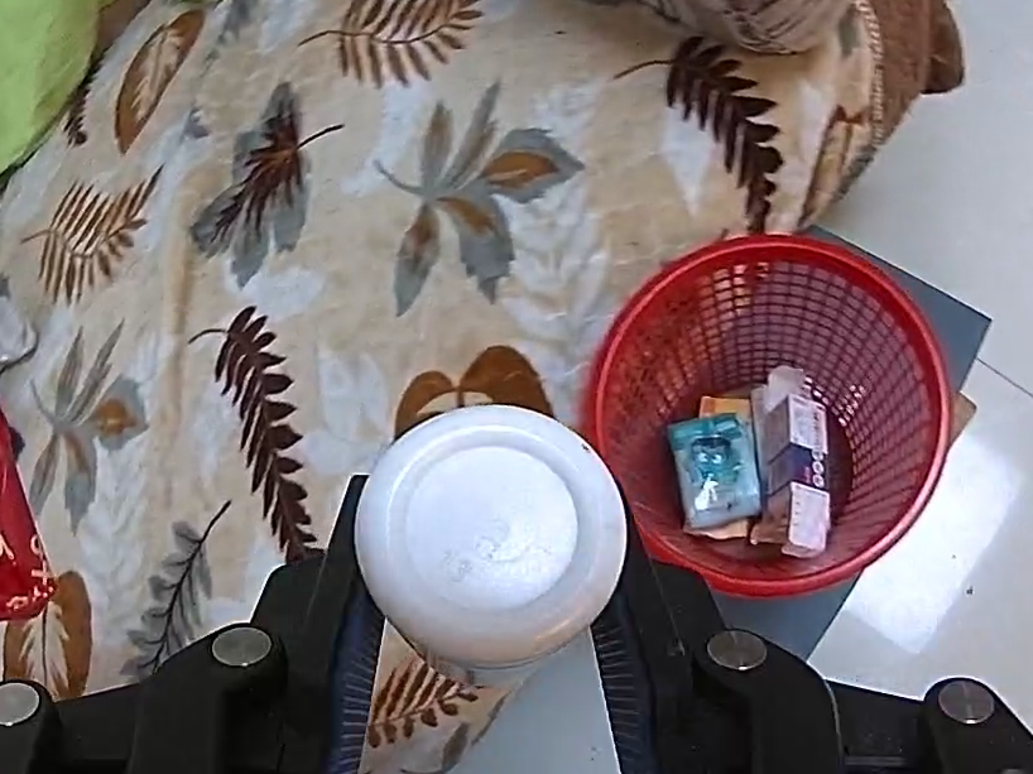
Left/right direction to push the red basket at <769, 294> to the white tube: left.
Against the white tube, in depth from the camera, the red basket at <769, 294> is farther.
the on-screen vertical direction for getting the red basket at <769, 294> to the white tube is down
